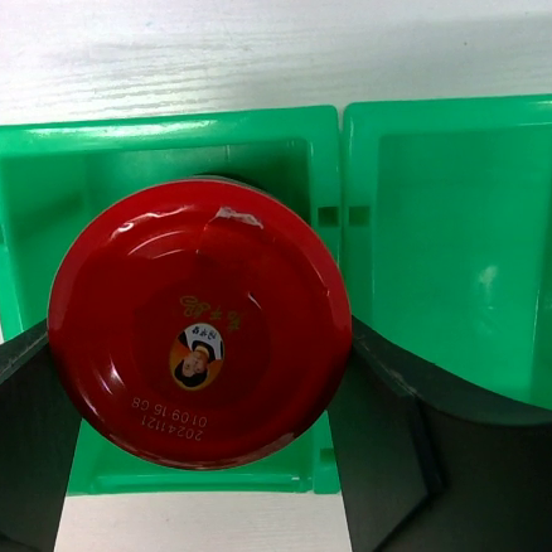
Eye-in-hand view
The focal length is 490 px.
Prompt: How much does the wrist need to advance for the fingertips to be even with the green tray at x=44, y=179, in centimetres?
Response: Something like 5.1 cm.

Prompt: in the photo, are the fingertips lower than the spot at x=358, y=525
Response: No.

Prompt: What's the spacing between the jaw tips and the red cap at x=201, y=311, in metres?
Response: 0.044 m from the fingertips.

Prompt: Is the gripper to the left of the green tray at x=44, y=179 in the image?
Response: no

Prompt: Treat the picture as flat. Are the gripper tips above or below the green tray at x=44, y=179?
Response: In the picture, the gripper tips are below the green tray at x=44, y=179.

